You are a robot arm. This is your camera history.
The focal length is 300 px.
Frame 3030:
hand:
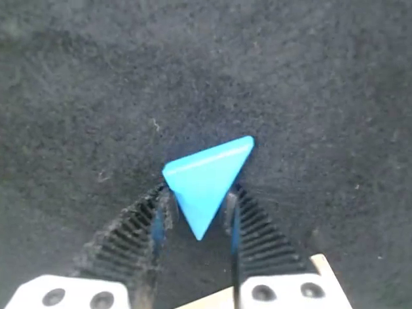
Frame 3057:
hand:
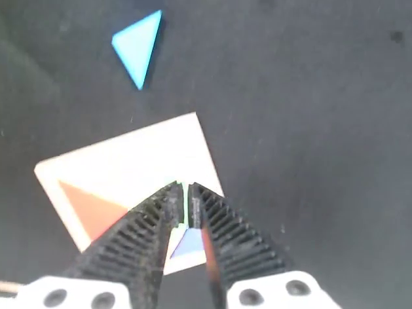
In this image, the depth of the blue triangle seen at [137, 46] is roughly 20.2 centimeters.
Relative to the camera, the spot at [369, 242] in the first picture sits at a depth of 14.2 centimeters.
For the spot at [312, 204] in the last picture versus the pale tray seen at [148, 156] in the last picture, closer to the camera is the pale tray seen at [148, 156] in the last picture.
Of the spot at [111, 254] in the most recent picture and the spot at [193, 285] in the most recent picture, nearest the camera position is the spot at [111, 254] in the most recent picture.
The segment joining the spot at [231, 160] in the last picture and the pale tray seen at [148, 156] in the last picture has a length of 6.7 centimeters.
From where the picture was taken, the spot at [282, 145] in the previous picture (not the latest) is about 12.1 centimeters away.
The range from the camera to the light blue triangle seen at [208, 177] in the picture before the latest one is 11.5 centimeters.
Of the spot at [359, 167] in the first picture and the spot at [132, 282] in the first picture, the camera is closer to the spot at [132, 282] in the first picture.
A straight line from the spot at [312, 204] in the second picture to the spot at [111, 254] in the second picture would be 21.5 centimeters long.
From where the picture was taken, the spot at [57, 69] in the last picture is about 20.1 centimeters away.
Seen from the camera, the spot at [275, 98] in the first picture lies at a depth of 11.3 centimeters.
